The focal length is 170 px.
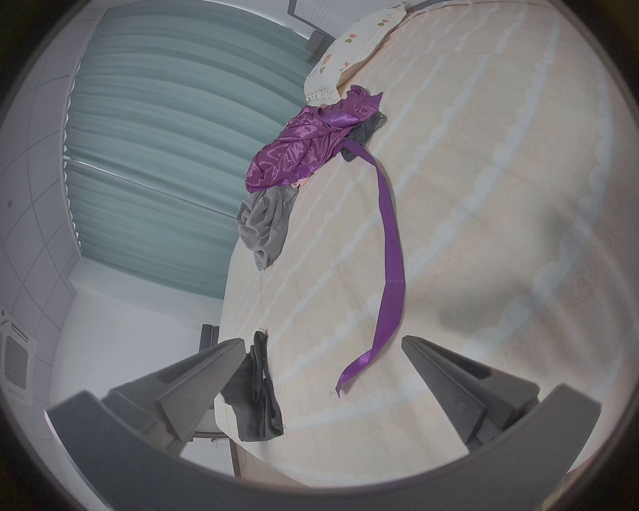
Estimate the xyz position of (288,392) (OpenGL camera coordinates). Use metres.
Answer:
(-0.047, -0.209, -0.220)

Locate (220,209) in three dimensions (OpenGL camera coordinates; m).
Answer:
(-0.990, 0.464, -1.563)

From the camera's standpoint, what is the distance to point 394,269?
0.145 m

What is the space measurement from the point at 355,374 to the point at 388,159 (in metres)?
0.234

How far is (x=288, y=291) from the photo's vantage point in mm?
310

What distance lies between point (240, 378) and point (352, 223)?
1.107 ft

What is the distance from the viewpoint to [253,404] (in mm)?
254

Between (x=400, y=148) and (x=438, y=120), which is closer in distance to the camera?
(x=438, y=120)

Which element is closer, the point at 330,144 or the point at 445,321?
the point at 445,321

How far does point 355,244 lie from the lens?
0.646ft

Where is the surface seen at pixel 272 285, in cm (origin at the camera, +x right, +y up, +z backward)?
(-10.6, -6.7, -38.5)

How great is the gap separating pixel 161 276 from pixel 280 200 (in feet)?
8.786

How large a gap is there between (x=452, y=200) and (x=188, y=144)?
1776 mm

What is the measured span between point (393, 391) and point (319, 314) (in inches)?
4.92

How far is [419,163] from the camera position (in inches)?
5.76

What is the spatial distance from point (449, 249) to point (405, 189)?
0.257 feet

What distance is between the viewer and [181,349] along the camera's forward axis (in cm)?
182.0

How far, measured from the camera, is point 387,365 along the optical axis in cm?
12.1

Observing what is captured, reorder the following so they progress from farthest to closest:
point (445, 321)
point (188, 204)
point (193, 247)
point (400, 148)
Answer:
point (193, 247) → point (188, 204) → point (400, 148) → point (445, 321)

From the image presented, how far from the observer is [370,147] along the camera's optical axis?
220 millimetres

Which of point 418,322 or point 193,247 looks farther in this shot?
point 193,247

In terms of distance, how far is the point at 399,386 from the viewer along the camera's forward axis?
0.106 m

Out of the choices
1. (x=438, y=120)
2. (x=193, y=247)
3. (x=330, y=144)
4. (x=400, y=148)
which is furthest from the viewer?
(x=193, y=247)
